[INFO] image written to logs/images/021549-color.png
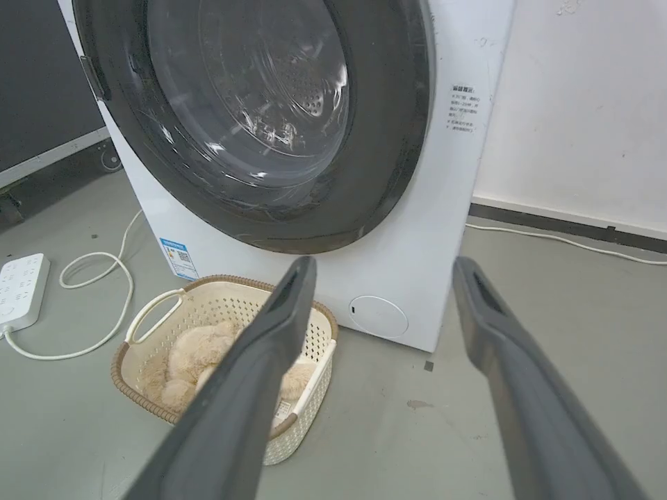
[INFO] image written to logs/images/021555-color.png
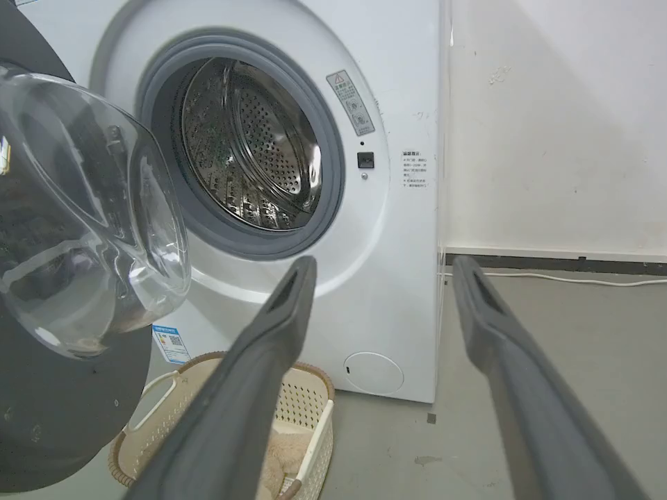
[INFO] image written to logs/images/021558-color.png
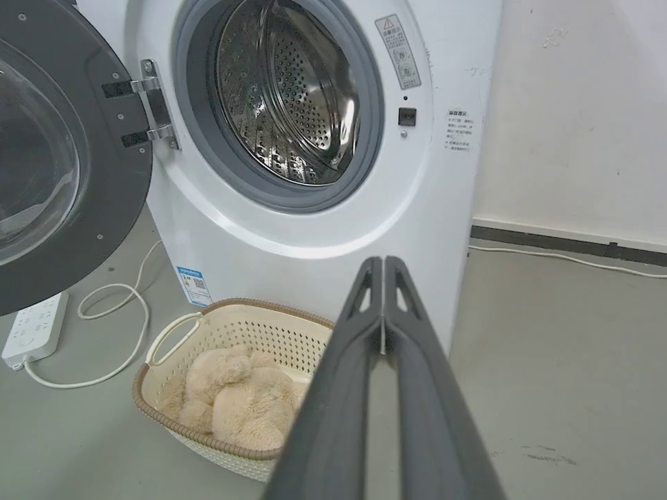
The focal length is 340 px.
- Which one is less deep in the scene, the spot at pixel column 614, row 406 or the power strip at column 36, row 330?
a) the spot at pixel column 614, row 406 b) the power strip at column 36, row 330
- a
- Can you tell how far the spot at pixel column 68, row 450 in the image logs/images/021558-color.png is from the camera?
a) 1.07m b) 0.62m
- b
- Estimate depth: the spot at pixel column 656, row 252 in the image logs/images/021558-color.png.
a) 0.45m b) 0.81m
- b
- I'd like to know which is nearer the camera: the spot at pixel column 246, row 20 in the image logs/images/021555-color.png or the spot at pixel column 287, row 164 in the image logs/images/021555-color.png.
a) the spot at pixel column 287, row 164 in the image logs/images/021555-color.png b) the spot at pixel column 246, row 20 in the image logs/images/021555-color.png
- b
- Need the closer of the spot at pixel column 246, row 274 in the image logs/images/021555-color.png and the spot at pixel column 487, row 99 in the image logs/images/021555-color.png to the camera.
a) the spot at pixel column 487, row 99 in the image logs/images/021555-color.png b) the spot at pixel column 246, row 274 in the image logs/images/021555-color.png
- b
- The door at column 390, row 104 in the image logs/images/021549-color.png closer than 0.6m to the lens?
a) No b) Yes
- b
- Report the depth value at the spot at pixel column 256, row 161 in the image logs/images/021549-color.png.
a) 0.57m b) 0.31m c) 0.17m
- a
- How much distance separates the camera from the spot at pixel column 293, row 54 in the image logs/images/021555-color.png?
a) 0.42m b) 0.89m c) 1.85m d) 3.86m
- a
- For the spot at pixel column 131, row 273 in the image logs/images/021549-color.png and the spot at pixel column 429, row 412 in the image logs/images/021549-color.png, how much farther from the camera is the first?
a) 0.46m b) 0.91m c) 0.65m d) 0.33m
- d
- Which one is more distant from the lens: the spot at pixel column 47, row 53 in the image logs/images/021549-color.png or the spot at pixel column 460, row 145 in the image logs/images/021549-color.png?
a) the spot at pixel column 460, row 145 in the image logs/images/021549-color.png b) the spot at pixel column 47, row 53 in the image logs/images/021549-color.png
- b
